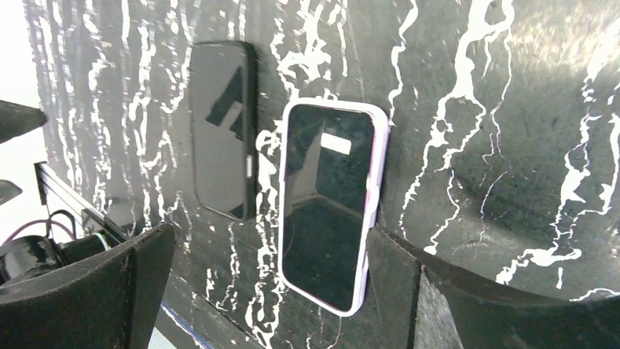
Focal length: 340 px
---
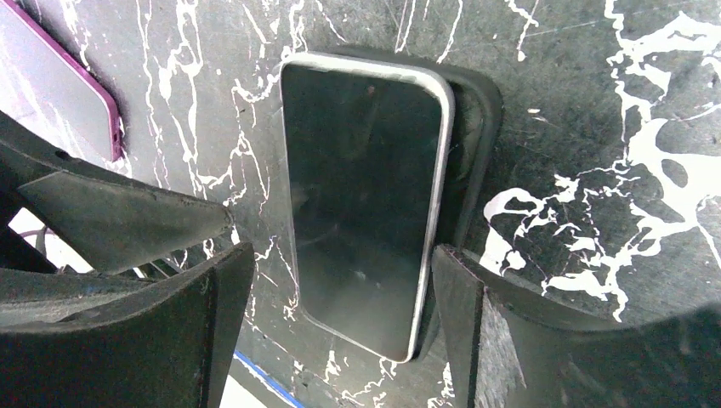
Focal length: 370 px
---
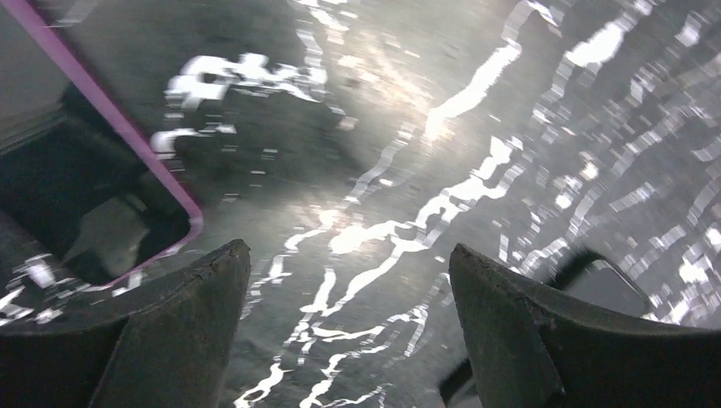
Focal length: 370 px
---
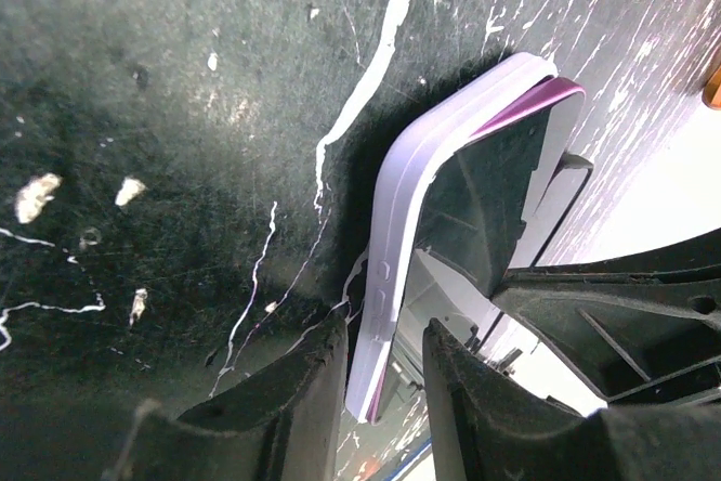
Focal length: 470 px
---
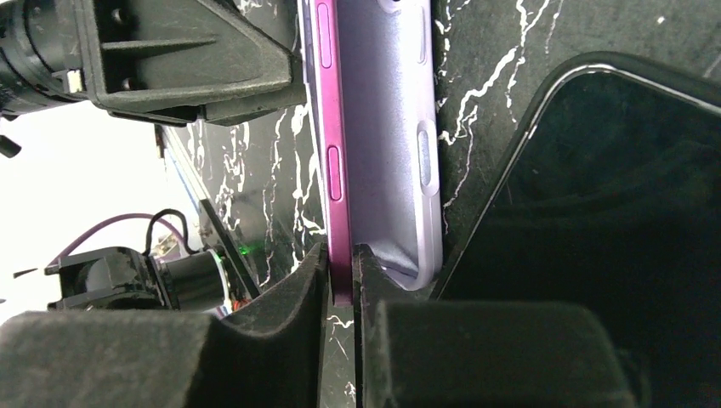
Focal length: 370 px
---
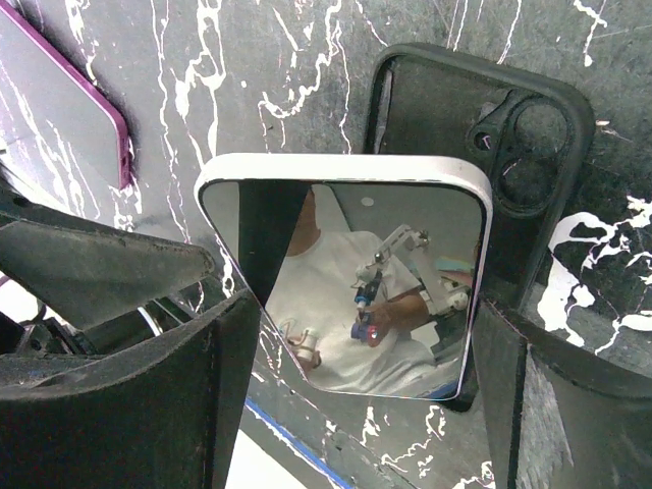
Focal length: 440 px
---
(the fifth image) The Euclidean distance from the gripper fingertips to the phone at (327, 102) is 61 millimetres.
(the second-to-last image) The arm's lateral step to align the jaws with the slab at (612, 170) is 65 millimetres to the right.
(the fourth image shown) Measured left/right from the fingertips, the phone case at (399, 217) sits 5 millimetres to the right.
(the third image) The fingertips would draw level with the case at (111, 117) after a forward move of 47 millimetres.
